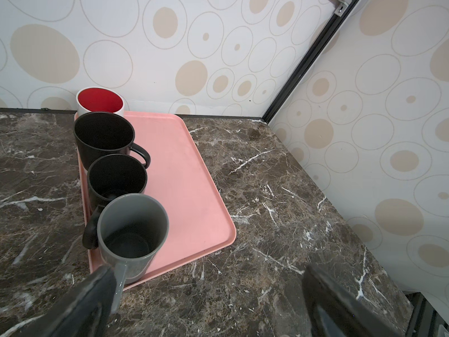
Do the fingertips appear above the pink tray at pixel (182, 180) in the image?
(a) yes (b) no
(b)

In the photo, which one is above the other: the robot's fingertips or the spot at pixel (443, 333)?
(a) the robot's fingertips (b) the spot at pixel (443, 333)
(a)

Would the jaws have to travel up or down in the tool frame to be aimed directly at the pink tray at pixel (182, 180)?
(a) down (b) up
(a)

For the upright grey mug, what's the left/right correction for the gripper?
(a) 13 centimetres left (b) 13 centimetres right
(a)

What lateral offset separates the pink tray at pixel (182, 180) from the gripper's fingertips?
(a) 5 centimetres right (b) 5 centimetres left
(b)

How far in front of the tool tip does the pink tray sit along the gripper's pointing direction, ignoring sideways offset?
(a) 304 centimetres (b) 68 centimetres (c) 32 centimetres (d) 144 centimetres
(c)

